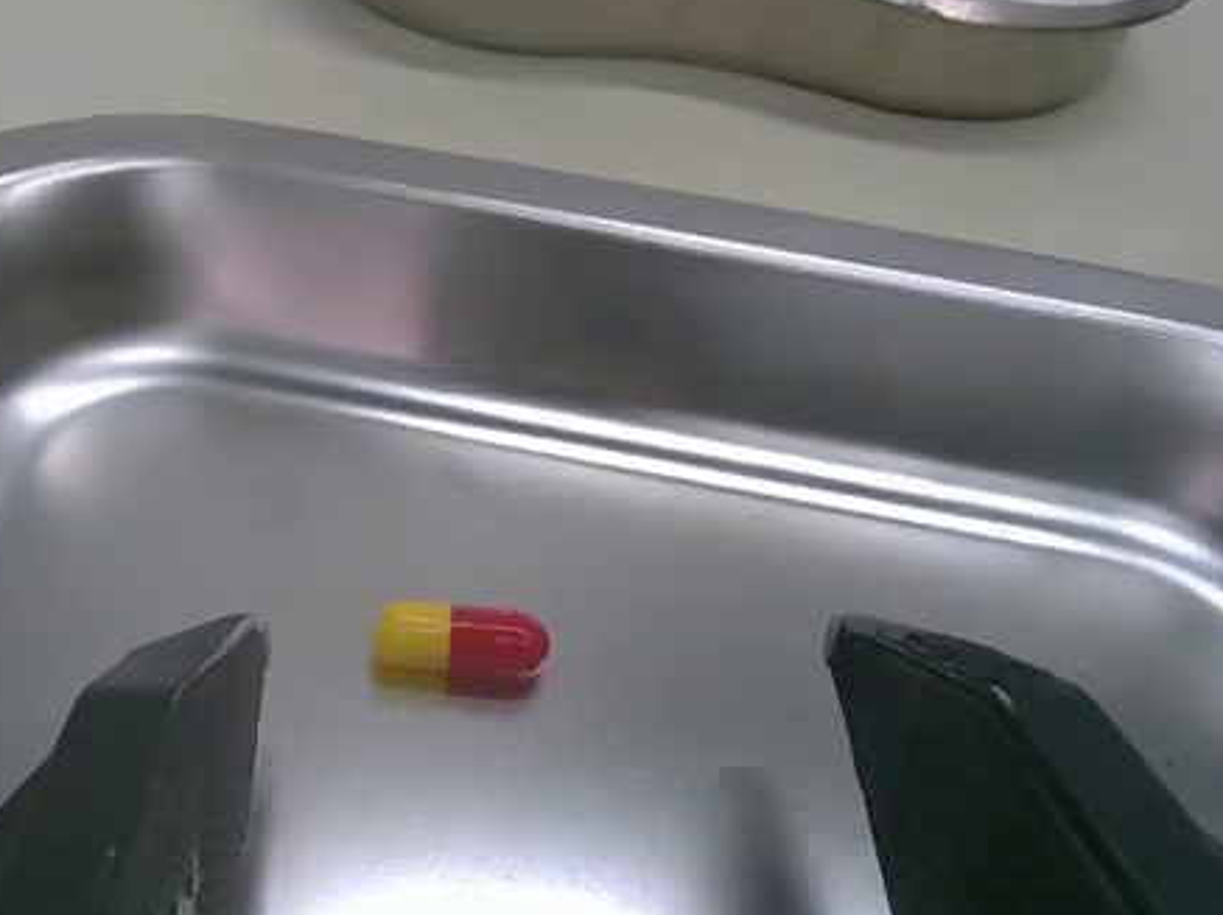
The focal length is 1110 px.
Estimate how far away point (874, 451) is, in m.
0.143
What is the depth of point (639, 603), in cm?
12.9
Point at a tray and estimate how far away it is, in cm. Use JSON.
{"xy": [989, 4], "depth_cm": 19.0}
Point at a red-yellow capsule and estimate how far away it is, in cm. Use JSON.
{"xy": [460, 642], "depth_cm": 11.8}
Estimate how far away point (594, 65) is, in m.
0.212
